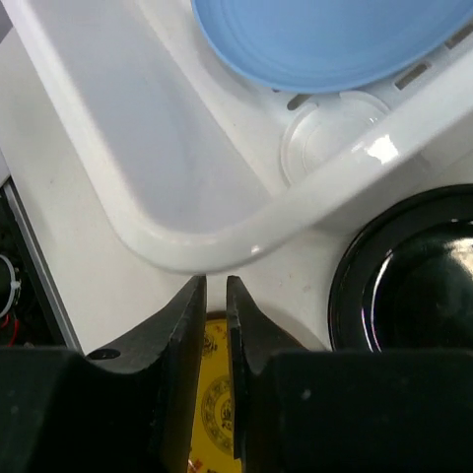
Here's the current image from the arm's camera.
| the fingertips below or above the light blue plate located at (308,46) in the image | below |
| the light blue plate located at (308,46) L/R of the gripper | right |
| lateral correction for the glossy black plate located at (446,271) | right |
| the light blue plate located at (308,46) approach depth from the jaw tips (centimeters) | 16.7 |
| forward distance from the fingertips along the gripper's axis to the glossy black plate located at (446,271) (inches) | 1.8 |
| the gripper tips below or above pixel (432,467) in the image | above |
